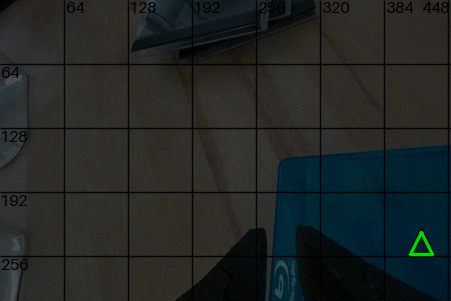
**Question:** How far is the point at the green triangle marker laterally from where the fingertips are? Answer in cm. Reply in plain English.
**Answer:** 7cm to the right, approximately.

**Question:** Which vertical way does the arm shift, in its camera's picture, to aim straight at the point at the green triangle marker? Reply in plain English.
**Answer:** Move the hand down.

